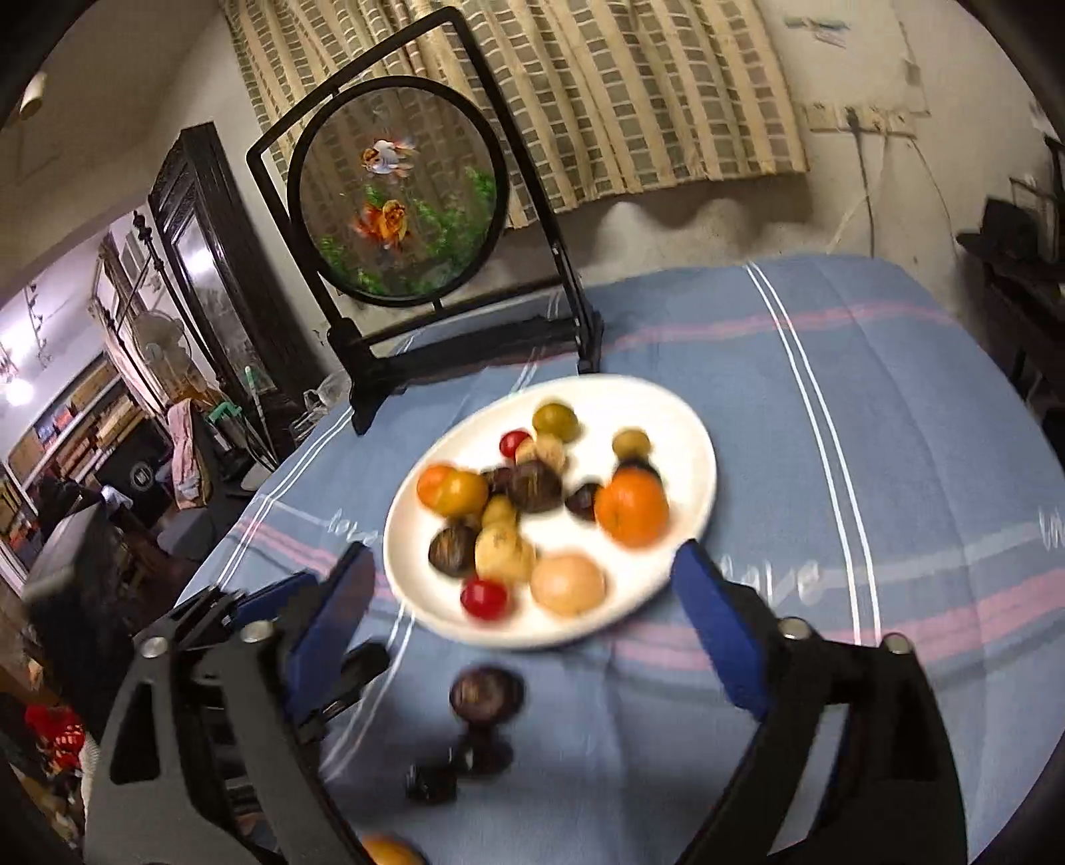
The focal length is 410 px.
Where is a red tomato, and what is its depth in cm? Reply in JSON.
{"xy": [486, 599], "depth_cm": 22.6}
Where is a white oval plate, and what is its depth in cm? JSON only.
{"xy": [608, 404], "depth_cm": 35.5}
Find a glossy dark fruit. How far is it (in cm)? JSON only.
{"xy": [452, 545], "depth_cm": 27.6}
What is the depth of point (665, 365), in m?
0.388
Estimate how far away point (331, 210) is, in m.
0.421
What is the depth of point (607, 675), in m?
0.194
